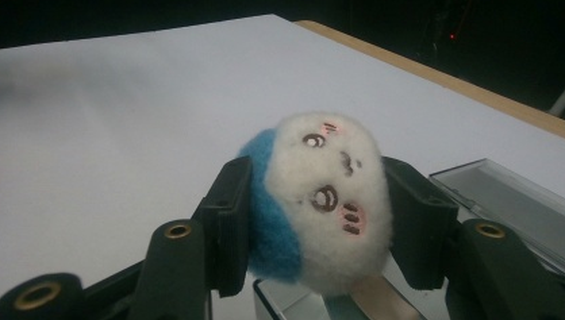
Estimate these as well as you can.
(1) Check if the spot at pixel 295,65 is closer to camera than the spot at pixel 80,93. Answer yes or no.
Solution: No
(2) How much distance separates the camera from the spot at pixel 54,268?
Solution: ~16.9 cm
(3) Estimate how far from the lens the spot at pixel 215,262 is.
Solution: ~6.7 cm
